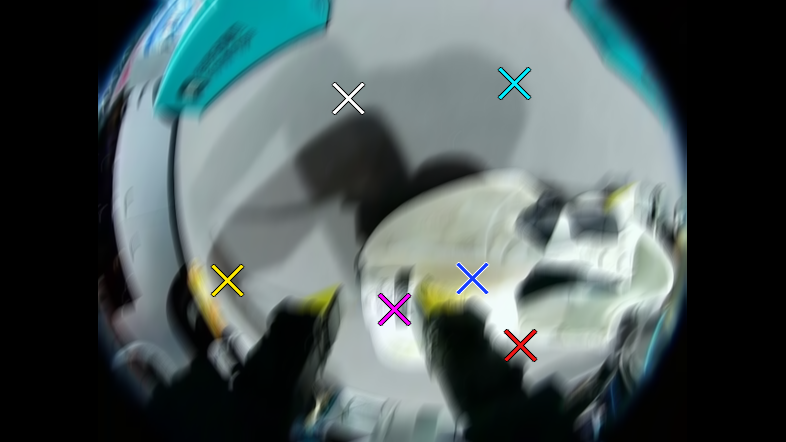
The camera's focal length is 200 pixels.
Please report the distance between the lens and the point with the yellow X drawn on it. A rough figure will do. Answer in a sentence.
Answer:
It's roughly 29 centimeters from the lens.
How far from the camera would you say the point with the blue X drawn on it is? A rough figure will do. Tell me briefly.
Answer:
Roughly 11 centimeters.
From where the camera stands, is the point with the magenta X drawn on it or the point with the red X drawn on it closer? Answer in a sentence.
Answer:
The point with the magenta X drawn on it is closer to the camera.
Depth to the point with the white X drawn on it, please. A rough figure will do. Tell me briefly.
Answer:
16 centimeters.
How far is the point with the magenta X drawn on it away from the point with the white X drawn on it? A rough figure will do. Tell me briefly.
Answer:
19 centimeters
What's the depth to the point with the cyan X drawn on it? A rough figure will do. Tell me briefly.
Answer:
Depth: 11 centimeters.
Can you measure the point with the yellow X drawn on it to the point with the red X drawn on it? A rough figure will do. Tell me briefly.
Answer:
Estimated: 52 centimeters.
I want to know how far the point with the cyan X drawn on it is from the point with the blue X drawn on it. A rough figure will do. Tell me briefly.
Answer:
Just about 17 centimeters.
